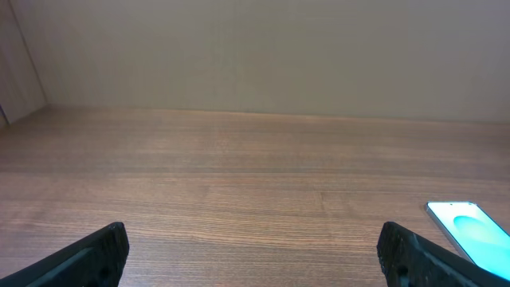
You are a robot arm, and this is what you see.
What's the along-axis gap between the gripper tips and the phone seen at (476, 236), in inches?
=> 6.1 inches
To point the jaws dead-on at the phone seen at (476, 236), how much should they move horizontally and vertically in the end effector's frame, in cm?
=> 26.4 centimeters to the right, 16.1 centimeters down
